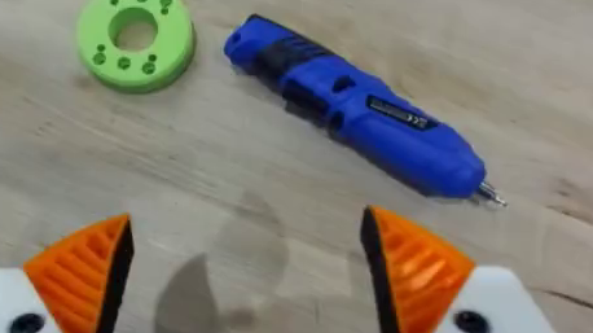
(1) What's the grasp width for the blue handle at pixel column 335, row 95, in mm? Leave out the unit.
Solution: 51
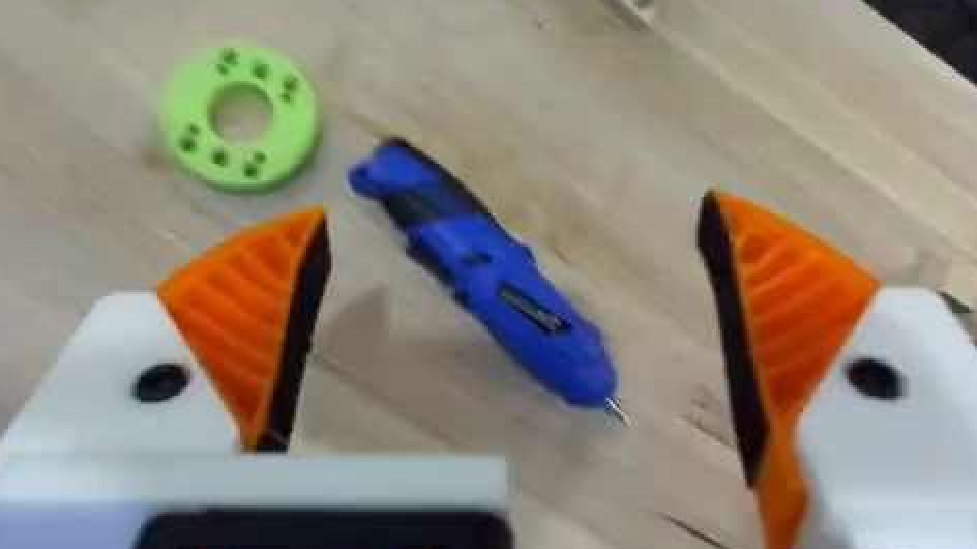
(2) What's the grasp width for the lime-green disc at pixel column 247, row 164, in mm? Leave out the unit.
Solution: 86
